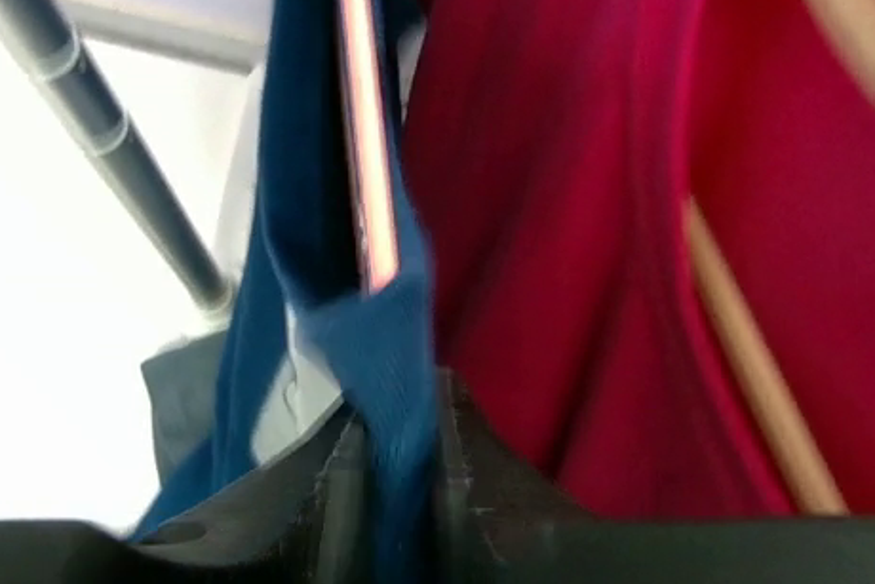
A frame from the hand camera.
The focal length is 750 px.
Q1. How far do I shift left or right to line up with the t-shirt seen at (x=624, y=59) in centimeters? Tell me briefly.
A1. 4.8 centimeters to the right, more or less.

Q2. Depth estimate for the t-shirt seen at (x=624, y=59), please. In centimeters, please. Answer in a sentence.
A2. I'd say 16.9 centimeters.

